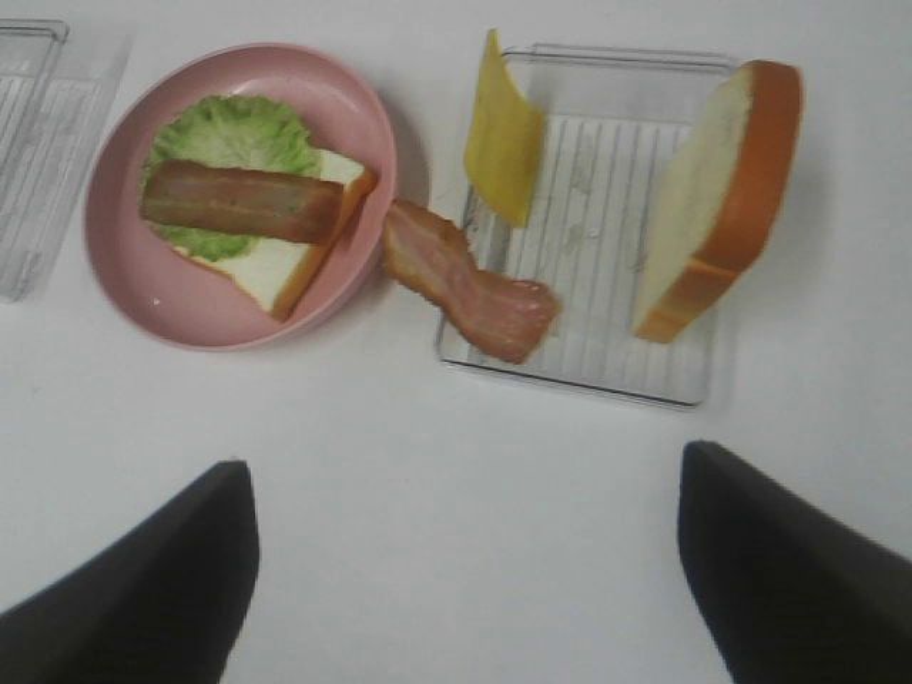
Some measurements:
Looking at the image, how far left or right of the fingertips is the plate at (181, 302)? 6.4 inches left
How much reach is still needed along the approach axis to get level with the plate? approx. 12.5 inches
